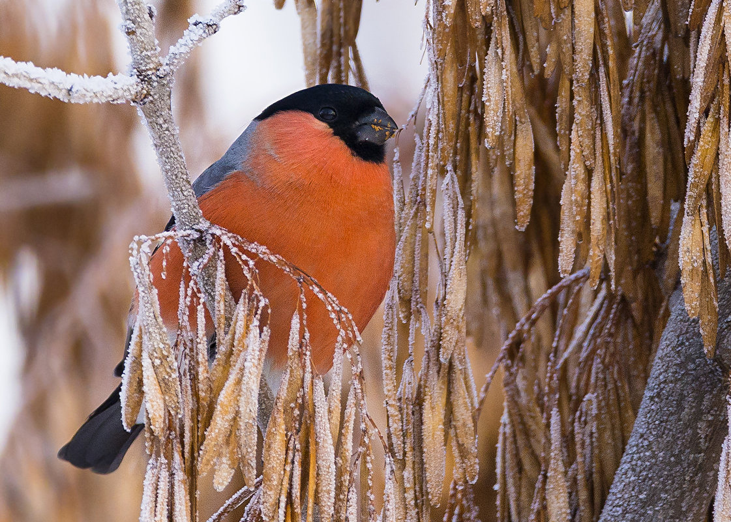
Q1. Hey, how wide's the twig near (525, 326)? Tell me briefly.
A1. About 0.004 meters, judging by the image.

